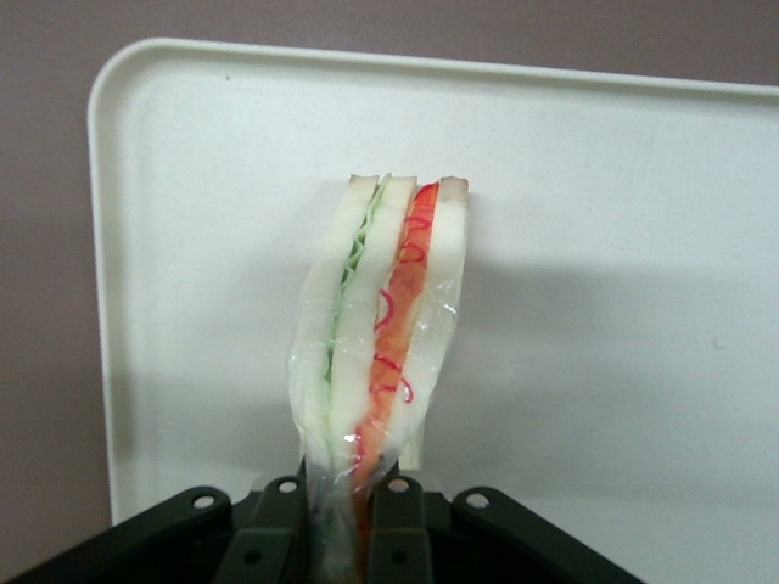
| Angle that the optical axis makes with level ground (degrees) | 78° |
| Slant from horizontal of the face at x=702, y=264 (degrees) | 0° |
